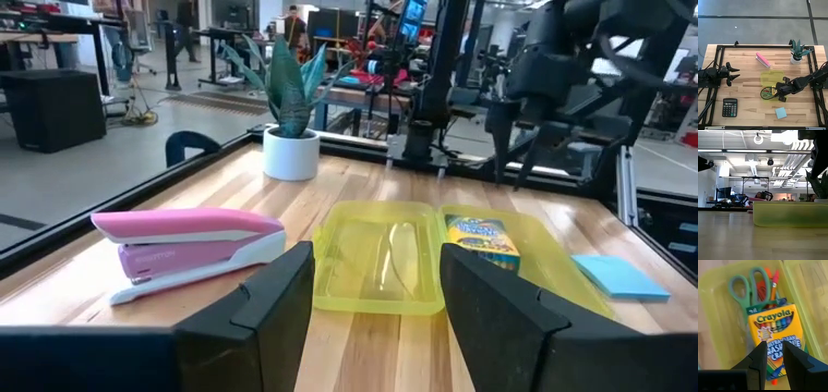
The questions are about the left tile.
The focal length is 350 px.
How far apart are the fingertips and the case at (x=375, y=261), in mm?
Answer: About 306 mm straight-line.
